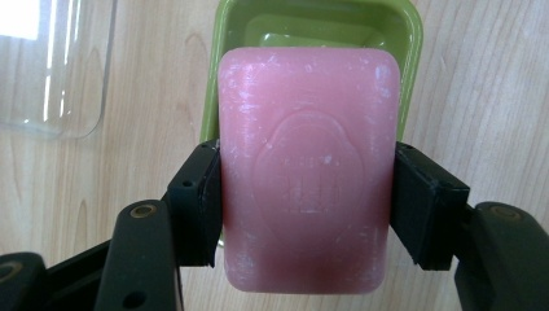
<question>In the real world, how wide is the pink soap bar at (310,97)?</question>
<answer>roughly 49 mm</answer>
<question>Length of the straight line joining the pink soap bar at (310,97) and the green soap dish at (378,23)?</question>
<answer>roughly 80 mm</answer>
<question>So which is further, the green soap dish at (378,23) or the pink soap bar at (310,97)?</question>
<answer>the green soap dish</answer>
